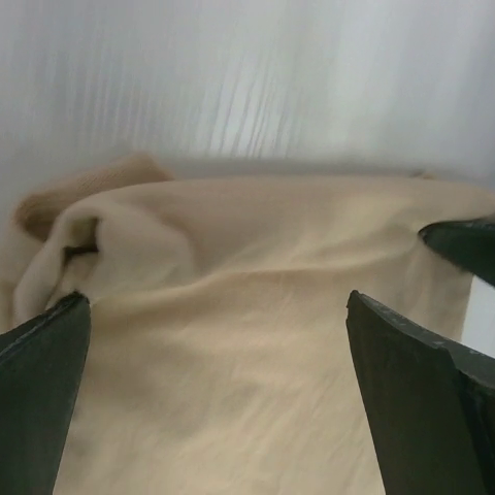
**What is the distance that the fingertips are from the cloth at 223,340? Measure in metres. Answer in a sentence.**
From the fingertips, the distance to the cloth at 223,340 comes to 0.04m.

